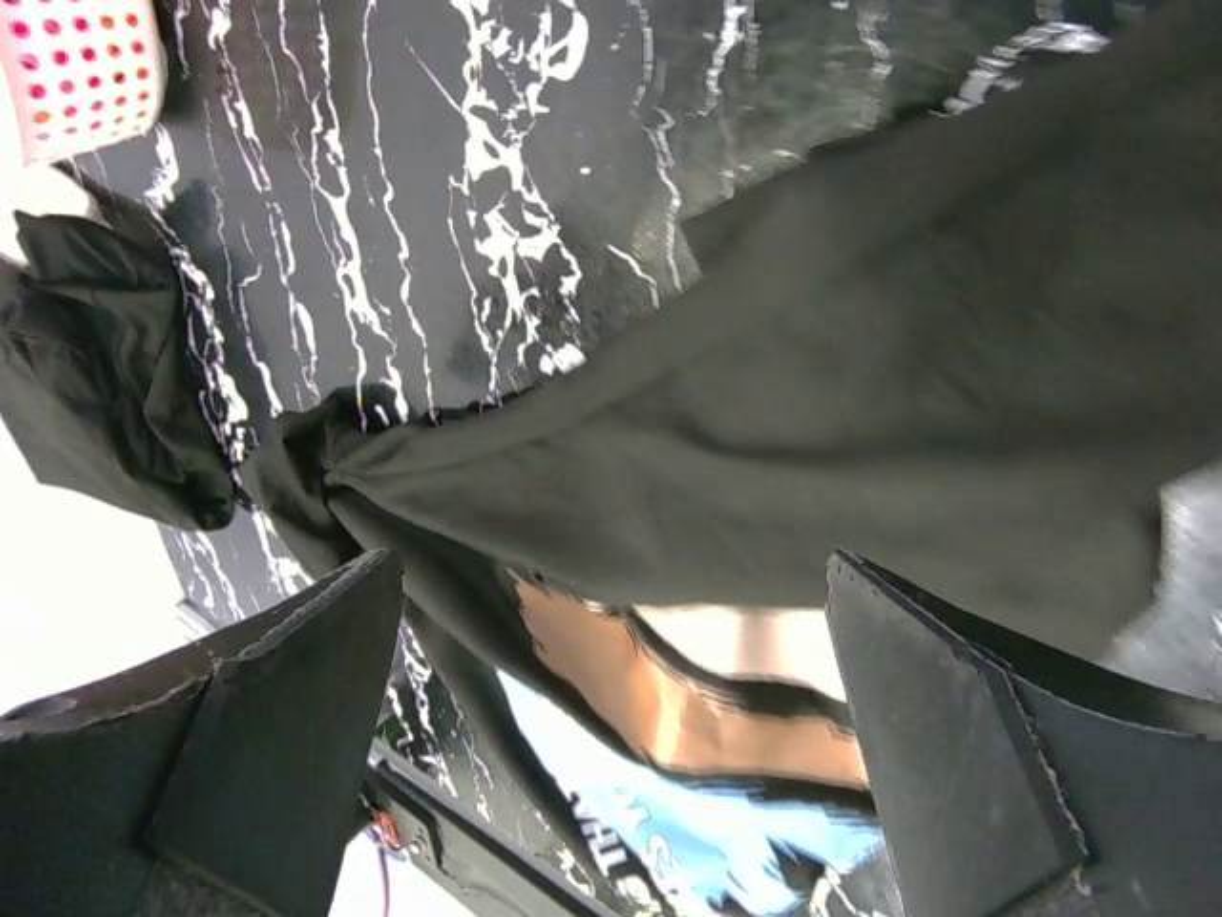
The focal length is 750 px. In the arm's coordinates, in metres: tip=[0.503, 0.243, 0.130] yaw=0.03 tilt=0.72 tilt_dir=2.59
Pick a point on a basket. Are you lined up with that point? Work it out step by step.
Basket: at (83, 62)
Where the gripper would land if lowered straight down: (781, 426)
Gap right in the picture ≈ -0.329 m
Gap up in the picture ≈ 0.091 m
Picture right, in the arm's axes = (cos(yaw), sin(yaw)) = (cos(0.03), sin(0.03)) = (1.000, 0.030)
Picture up, in the arm's axes = (-sin(yaw), cos(yaw)) = (-0.030, 1.000)
Move = gap right × picture right + gap up × picture up = -0.329 × (1.000, 0.030) + 0.091 × (-0.030, 1.000) = (-0.332, 0.081) m
Goal = tip + move = (0.503, 0.243) + (-0.332, 0.081) = (0.171, 0.324) m
Length of the move = √((-0.332)² + 0.081²) = 0.342 m
Lined up (within 0.02 m)? 0.342 ≥ 0.02, so no
